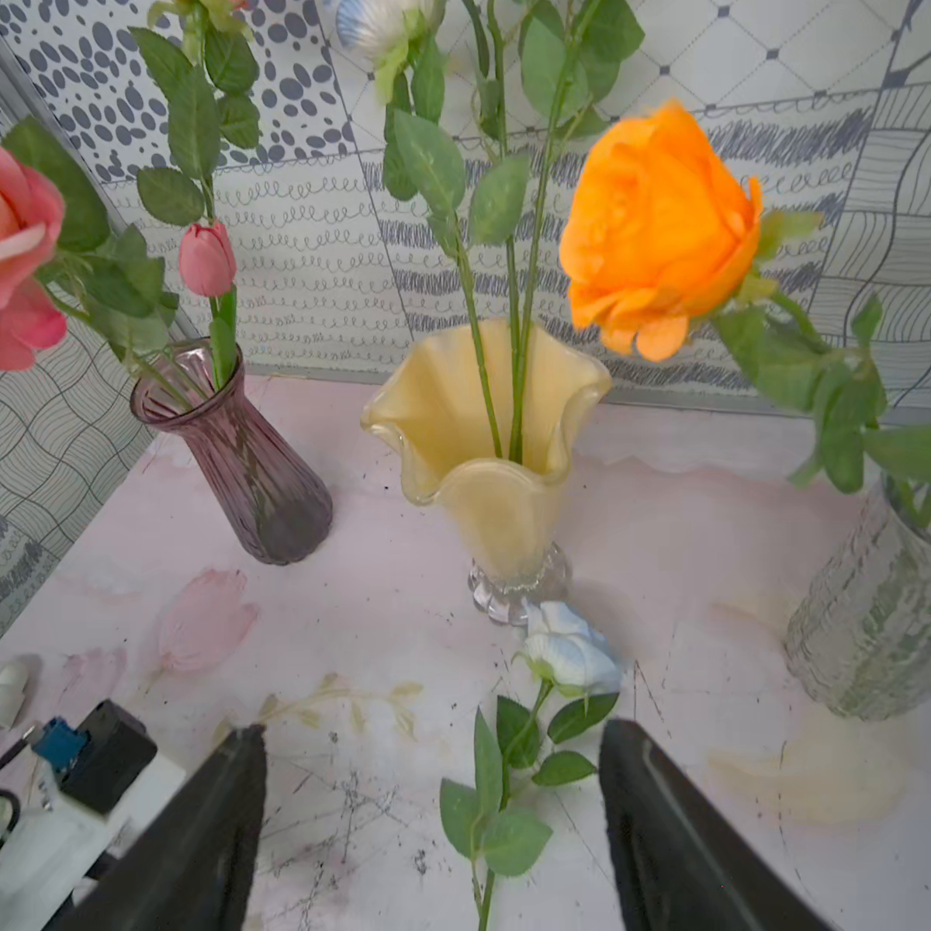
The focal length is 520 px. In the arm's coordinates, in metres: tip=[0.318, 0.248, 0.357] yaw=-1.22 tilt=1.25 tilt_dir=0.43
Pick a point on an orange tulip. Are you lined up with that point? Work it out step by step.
Orange tulip: at (659, 243)
Going straight down, the gripper lands: below the image
Error right in the image: about 0.074 m
Error up in the image: about 0.121 m
Image right, in the arm's axes = (cos(yaw), sin(yaw)) = (cos(-1.22), sin(-1.22)) = (0.344, -0.939)
Image up, in the arm's axes = (-sin(yaw), cos(yaw)) = (0.939, 0.344)
Move = error right * image right + error up * image up = 0.074 * (0.344, -0.939) + 0.121 * (0.939, 0.344) = (0.139, -0.028) m
New position = tip + move = (0.318, 0.248) + (0.139, -0.028) = (0.457, 0.220) m
Length of the move = sqrt(0.139^2 + (-0.028)^2) = 0.142 m
Lined up (within 0.02 m)? 0.142 >= 0.02, so no
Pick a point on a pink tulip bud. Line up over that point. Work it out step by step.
Pink tulip bud: at (209, 266)
Going straight down, the gripper lands: below the image
Error right in the image: about -0.156 m
Error up in the image: about 0.295 m
Image right, in the arm's axes = (cos(yaw), sin(yaw)) = (cos(-1.22), sin(-1.22)) = (0.344, -0.939)
Image up, in the arm's axes = (-sin(yaw), cos(yaw)) = (0.939, 0.344)
Move = error right * image right + error up * image up = -0.156 * (0.344, -0.939) + 0.295 * (0.939, 0.344) = (0.223, 0.248) m
New position = tip + move = (0.318, 0.248) + (0.223, 0.248) = (0.541, 0.496) m
Length of the move = sqrt(0.223^2 + 0.248^2) = 0.334 m
Already lined up (within 0.02 m)? 0.334 >= 0.02, so no
